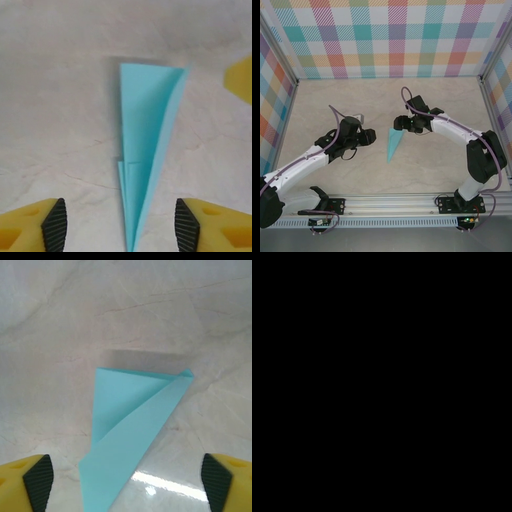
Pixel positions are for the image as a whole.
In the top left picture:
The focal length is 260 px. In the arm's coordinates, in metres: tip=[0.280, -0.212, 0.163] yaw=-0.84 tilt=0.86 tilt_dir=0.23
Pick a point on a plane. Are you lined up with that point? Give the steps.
Plane: pixel (146, 138)
Going straight down, the gripper lands at: (32, 197)
Offset right in the image ~ 0.109 m
Offset up in the image ~ 0.057 m
Image right, in the arm's axes = (cos(yaw), sin(yaw)) = (cos(-0.84), sin(-0.84)) = (0.667, -0.745)
Image up, in the arm's axes = (-sin(yaw), cos(yaw)) = (0.745, 0.667)
Move = offset right * image right + offset up * image up = 0.109 * (0.667, -0.745) + 0.057 * (0.745, 0.667) = (0.115, -0.043) m
Goal = tip + move = (0.280, -0.212) + (0.115, -0.043) = (0.395, -0.255) m
Distance to move = sqrt(0.115**2 + (-0.043)**2) = 0.123 m
Lined up (within 0.02 m)? 0.123 >= 0.02, so no
